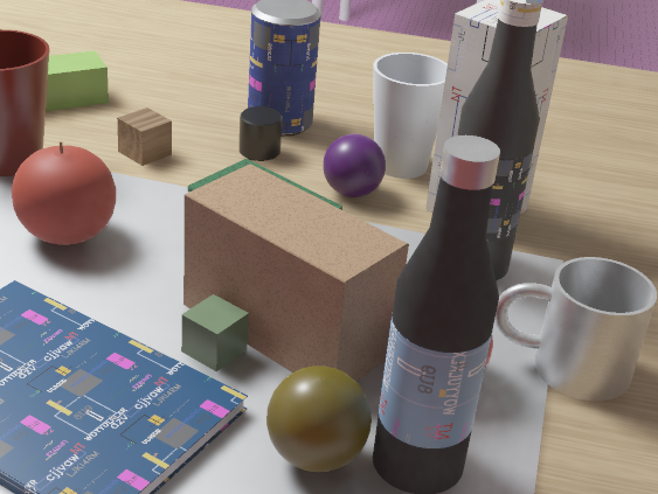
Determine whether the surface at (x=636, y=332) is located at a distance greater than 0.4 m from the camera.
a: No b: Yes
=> b
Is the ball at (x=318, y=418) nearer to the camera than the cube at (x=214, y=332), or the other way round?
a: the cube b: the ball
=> b
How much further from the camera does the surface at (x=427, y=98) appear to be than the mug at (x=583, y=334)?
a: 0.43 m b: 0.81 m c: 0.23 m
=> c
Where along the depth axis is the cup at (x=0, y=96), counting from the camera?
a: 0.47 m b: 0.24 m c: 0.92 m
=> c
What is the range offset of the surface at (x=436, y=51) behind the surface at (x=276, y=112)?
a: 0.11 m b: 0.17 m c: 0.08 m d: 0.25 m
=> d
